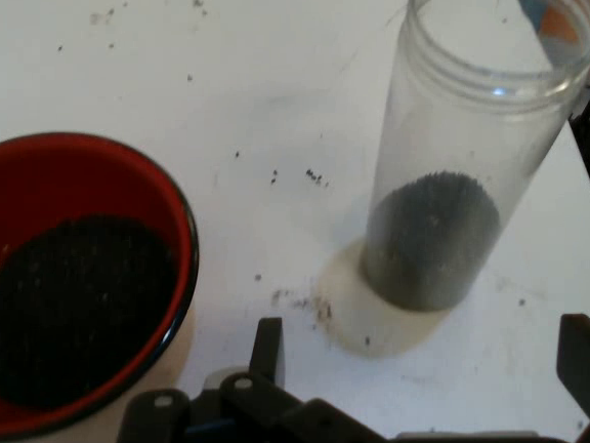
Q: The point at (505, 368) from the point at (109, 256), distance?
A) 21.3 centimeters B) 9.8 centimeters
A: A) 21.3 centimeters
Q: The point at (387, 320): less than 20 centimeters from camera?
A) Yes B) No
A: B) No
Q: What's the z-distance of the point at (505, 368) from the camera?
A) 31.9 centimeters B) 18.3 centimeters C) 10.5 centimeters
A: A) 31.9 centimeters
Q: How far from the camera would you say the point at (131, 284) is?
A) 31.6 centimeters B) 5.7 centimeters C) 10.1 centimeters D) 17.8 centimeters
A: A) 31.6 centimeters
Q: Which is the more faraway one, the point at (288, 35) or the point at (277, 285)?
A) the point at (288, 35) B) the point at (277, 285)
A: A) the point at (288, 35)
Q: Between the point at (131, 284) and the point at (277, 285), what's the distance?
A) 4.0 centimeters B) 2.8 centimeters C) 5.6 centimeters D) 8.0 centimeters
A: D) 8.0 centimeters
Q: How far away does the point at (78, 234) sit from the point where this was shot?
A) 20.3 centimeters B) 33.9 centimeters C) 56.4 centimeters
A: B) 33.9 centimeters
